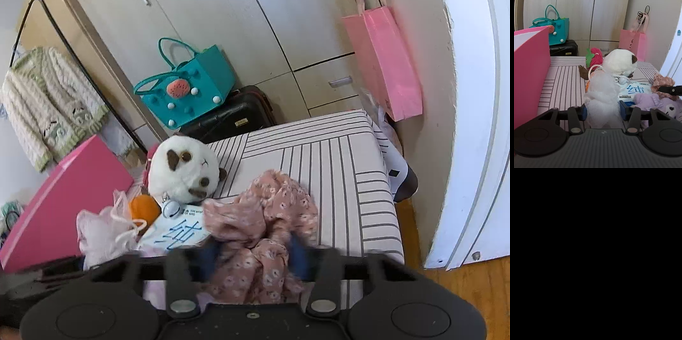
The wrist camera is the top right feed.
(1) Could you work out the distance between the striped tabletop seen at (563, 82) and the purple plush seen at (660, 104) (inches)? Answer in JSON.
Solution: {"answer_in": 7.8}
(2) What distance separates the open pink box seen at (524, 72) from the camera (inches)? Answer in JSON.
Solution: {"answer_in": 4.1}
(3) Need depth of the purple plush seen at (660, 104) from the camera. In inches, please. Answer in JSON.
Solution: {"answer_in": 5.2}
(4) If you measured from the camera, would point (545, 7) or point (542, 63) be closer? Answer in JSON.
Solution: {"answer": "point (542, 63)"}
